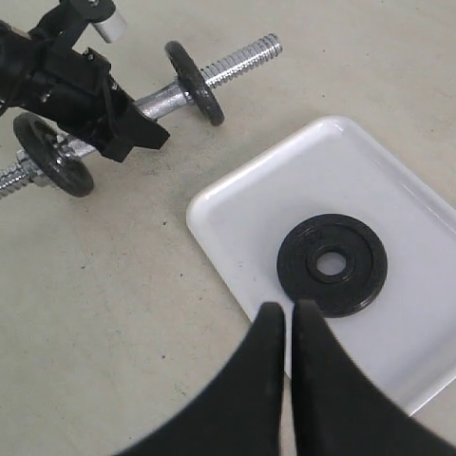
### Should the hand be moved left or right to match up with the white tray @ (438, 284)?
right

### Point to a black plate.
(298, 261)

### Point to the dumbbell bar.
(237, 58)

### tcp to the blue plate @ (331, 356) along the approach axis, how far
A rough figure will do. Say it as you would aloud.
no blue plate in this image

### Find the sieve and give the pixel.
no sieve in this image

